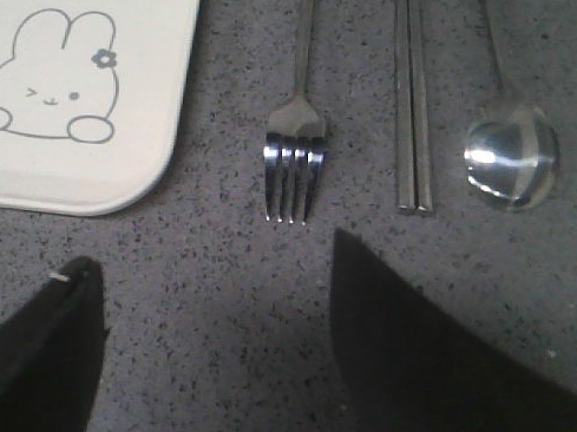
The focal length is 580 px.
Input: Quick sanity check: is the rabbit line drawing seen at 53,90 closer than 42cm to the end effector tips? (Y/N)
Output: Y.
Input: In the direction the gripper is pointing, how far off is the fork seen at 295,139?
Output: 12.5cm.
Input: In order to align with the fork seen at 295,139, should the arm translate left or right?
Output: Right.
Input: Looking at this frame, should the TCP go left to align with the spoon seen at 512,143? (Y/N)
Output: N.
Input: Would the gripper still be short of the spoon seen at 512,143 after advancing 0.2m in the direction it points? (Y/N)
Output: N.
